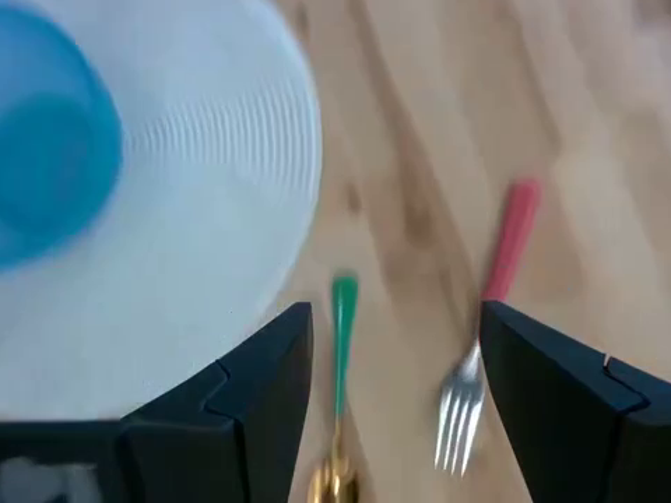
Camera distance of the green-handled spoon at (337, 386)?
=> 30 centimetres.
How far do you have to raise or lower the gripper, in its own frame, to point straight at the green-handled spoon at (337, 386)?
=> Down: 14 centimetres.
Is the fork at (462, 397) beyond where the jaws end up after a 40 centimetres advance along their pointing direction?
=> No.
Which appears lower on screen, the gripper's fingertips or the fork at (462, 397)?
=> The fork at (462, 397).
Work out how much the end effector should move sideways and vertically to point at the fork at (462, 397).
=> Right: 5 centimetres and down: 14 centimetres.
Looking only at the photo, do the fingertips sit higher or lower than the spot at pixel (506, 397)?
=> Higher.
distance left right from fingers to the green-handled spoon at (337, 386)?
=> Left: 3 centimetres.
